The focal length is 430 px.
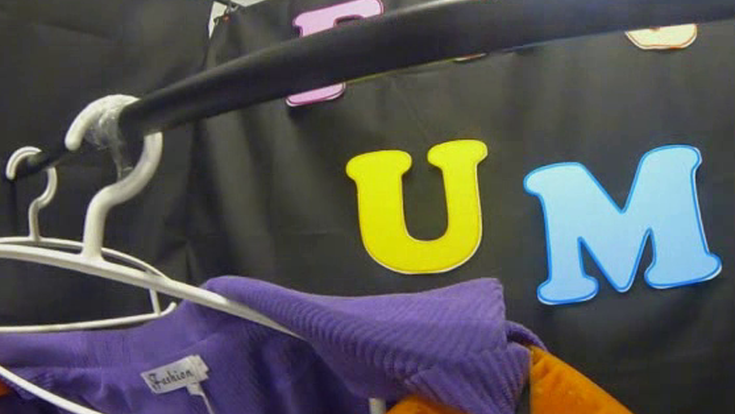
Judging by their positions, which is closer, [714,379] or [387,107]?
[714,379]

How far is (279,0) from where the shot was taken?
1.247 m

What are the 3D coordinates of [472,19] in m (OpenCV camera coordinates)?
(0.022, -0.048, 0.085)

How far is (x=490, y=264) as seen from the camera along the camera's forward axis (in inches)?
32.57

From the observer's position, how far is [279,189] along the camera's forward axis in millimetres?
1096

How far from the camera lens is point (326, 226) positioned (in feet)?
3.345

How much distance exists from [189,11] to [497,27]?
154.8 centimetres

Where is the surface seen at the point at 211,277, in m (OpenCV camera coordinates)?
(-0.436, 0.222, 1.093)

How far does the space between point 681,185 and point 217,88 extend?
0.828m

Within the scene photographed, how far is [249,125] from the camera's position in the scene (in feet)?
3.802

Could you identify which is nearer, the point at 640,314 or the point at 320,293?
the point at 640,314

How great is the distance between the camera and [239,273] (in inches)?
41.82

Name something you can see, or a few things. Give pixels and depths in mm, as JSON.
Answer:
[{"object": "black rail", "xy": [582, 11], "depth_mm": 71}]

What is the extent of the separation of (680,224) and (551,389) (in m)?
0.750

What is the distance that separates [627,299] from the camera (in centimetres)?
67.8

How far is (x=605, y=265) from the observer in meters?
0.707

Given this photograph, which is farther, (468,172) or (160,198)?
(160,198)

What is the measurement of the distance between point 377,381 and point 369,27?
12.8 centimetres
